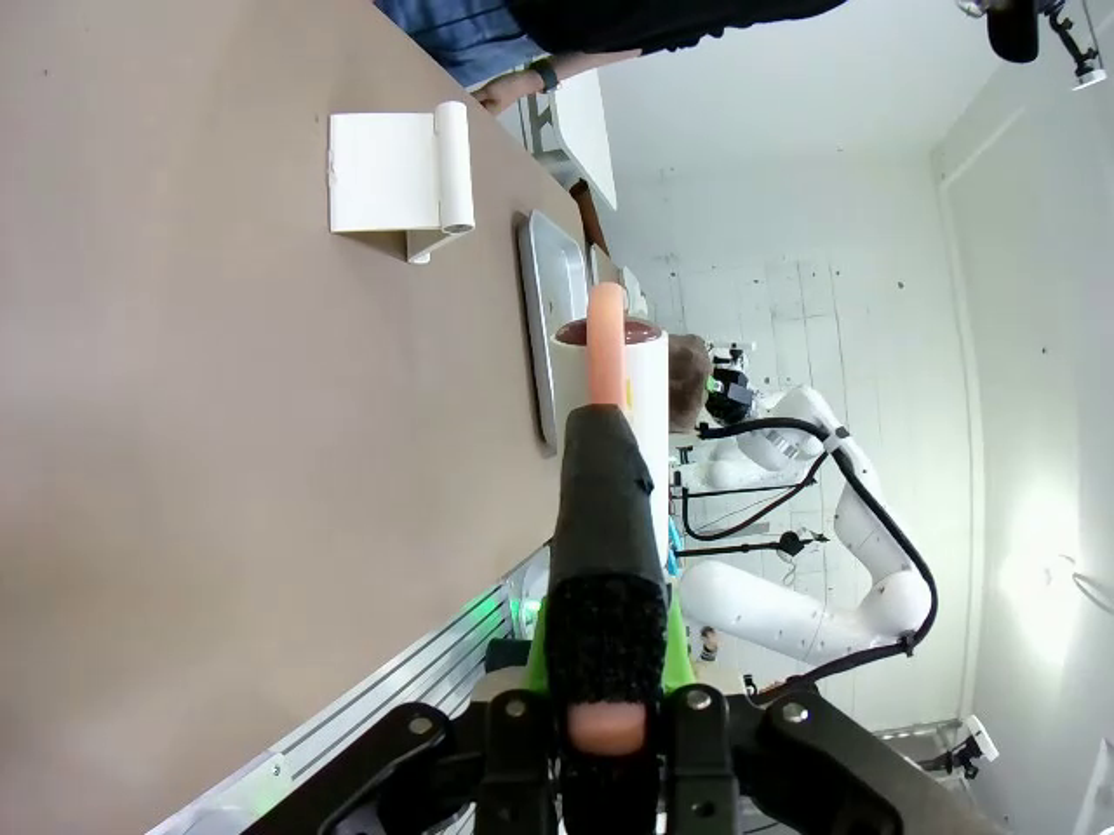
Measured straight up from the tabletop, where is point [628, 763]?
256 mm
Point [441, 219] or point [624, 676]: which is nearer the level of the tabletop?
point [441, 219]
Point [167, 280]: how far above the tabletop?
0 mm
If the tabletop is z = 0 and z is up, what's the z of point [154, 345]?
0 mm
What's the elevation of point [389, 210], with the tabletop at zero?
39 mm
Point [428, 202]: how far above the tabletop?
64 mm
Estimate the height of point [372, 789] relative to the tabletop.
221 mm
